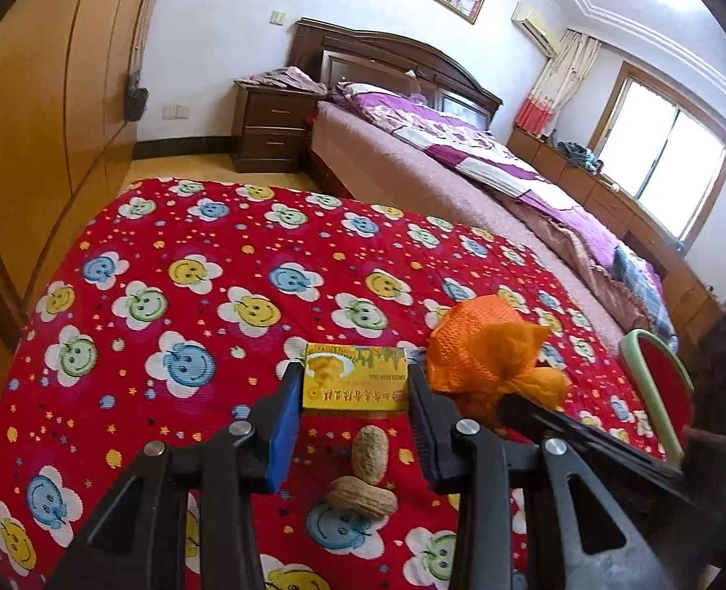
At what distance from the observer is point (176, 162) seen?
1419 mm

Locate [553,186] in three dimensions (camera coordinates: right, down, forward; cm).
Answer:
(135.1, -76.3, 171.8)

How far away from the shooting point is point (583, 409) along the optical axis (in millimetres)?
197

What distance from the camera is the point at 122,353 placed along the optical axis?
0.124m

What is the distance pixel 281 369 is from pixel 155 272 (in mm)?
116

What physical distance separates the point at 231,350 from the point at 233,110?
6.300ft

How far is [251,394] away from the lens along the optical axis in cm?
14.0

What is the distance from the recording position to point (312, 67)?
1.483 meters

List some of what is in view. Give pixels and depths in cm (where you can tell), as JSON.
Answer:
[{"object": "orange mesh bag", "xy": [480, 347]}, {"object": "worktop", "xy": [177, 245], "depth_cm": 19.7}, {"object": "small yellow box", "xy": [355, 378], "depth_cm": 11.0}]

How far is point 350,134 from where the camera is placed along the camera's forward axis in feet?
4.057

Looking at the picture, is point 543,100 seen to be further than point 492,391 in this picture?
Yes

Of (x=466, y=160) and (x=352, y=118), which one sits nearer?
(x=466, y=160)

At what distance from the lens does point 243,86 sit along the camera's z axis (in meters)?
1.214

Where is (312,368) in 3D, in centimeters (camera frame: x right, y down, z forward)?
(-1.9, 2.8, 11.1)

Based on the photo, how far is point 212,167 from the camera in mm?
1471

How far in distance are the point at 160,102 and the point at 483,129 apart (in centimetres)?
269.2

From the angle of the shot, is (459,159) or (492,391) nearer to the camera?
(492,391)

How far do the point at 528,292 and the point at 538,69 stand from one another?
3.598 m
